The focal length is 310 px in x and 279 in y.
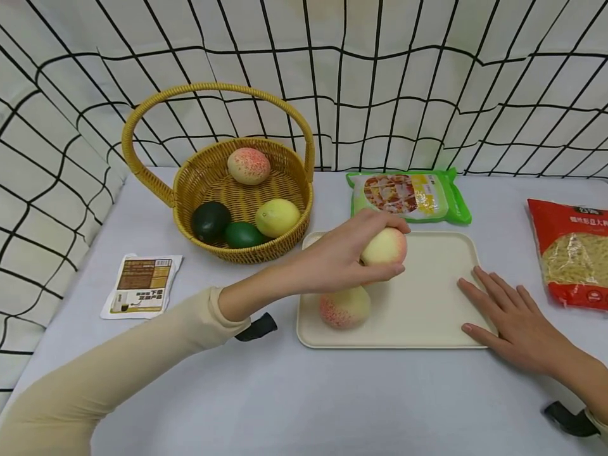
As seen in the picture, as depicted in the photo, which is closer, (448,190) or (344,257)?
(344,257)

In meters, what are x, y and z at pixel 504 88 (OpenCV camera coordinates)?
(0.306, -0.236, 0.440)

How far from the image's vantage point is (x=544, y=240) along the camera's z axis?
1.634 feet

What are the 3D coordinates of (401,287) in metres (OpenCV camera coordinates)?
(0.157, 0.105, 0.481)

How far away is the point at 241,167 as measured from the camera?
56.9cm

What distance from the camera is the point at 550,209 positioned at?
0.51 meters

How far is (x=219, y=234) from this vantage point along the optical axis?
514 millimetres

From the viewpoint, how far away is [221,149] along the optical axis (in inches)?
23.88

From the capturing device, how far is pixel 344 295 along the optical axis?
436 millimetres

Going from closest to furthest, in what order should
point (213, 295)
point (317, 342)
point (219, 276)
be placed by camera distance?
point (213, 295)
point (317, 342)
point (219, 276)

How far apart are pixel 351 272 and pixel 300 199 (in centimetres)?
30.2

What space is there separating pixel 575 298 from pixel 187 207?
0.66 meters

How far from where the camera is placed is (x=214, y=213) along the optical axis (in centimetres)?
51.4

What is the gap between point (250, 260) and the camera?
51.6 cm

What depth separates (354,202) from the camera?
0.57 metres

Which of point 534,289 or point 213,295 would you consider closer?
point 213,295

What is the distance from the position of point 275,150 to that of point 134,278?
1.117 feet

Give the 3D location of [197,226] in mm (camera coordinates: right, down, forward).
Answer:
(-165, -3, 505)

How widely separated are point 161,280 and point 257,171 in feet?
0.84

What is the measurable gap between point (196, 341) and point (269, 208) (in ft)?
0.80

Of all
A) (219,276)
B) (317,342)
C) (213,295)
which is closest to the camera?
(213,295)

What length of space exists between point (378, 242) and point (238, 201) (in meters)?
0.34

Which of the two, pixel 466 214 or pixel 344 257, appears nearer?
pixel 344 257
